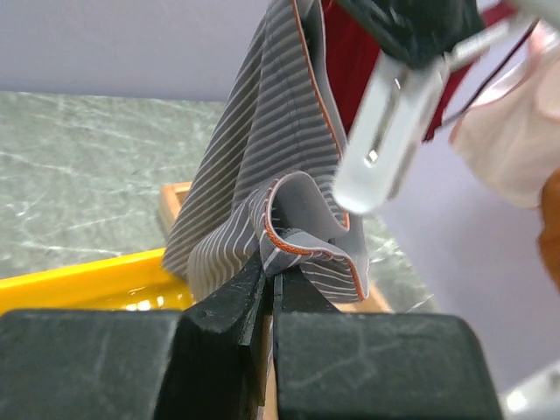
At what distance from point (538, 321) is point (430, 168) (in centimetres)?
28.6

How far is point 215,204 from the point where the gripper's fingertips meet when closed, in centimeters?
5.4

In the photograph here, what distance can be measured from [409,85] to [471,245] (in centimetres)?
56.0

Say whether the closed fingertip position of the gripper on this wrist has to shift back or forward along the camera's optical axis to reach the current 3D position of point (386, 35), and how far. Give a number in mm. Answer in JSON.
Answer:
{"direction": "back", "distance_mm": 69}

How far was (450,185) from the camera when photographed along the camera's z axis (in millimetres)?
587

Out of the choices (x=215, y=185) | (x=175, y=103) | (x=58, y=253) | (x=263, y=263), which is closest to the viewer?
(x=263, y=263)

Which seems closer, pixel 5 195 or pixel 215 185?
pixel 215 185

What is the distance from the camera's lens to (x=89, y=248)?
0.441 meters

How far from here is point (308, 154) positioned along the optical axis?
15.4cm

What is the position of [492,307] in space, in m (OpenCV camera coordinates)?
(0.323, 0.157, 0.537)

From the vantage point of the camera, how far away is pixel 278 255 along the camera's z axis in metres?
0.108

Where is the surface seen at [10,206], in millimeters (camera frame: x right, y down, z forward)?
(-357, -3, 439)

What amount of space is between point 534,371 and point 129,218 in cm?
62.4

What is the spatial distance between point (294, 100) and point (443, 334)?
0.433ft

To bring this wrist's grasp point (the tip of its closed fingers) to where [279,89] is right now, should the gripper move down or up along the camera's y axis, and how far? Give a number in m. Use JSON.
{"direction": "up", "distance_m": 0.070}

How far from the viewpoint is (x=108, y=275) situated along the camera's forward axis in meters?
0.381

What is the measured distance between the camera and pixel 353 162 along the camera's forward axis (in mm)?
92

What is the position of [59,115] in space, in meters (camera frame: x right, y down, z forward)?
(-0.377, -0.154, 0.563)

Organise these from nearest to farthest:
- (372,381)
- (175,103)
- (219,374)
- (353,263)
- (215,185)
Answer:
(372,381), (219,374), (353,263), (215,185), (175,103)

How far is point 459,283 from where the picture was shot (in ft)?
1.903

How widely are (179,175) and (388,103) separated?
53.2cm

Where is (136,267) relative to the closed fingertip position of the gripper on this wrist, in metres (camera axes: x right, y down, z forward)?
(-0.168, 0.049, 0.243)

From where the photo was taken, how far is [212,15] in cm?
62.4

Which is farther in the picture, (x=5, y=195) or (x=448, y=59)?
(x=5, y=195)

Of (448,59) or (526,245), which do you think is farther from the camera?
(526,245)

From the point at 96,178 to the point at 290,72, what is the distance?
0.466m

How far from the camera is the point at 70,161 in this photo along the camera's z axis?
51.5 centimetres
